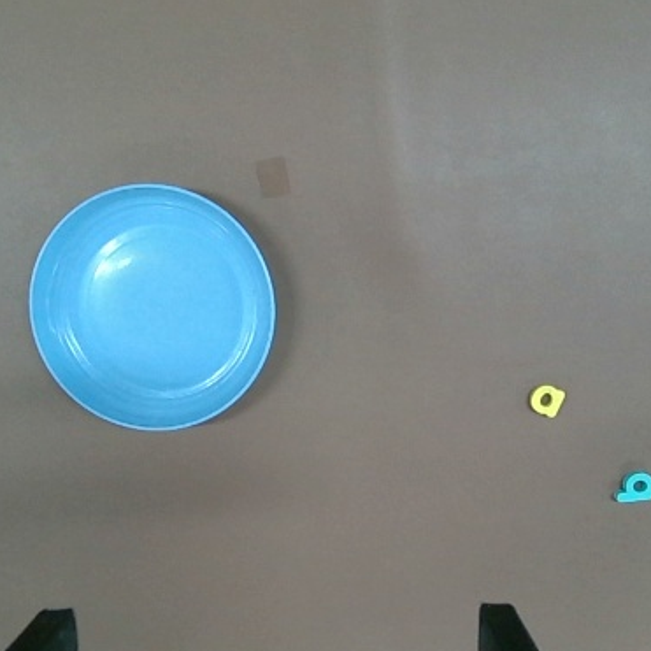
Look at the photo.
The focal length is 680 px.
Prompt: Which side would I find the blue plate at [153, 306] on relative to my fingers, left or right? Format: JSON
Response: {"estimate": "left"}

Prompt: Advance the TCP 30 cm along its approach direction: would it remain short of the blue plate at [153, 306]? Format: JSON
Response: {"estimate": true}

